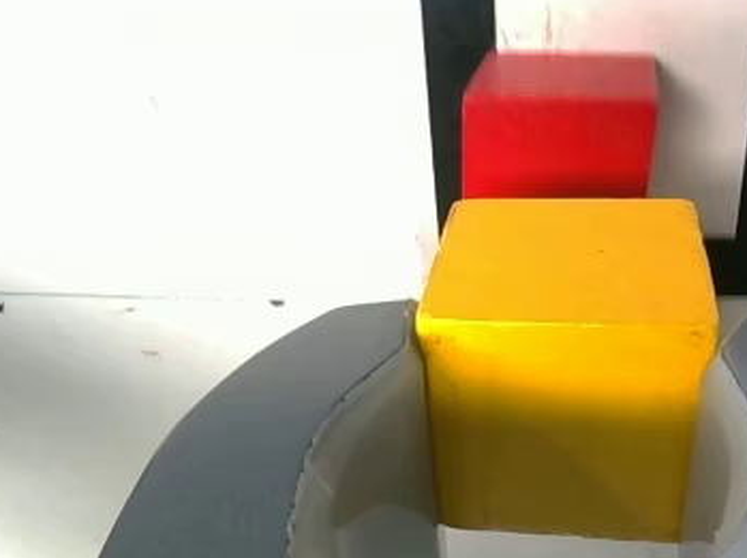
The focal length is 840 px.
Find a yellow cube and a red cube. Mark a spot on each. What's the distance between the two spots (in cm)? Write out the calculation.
Yellow cube: pixel (572, 398), depth ≈ 11.0 cm
Red cube: pixel (557, 125), depth ≈ 17.1 cm
Difference in the image plane ≈ 5.6 cm
Depth difference = 17.1 − 11.0 = 6.1 cm
Total distance = √(difference in the image plane² + depth difference²) = √(5.6² + 6.1²) = 8.3 cm
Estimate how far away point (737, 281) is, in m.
0.22
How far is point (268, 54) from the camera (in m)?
0.22
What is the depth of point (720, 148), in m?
0.21
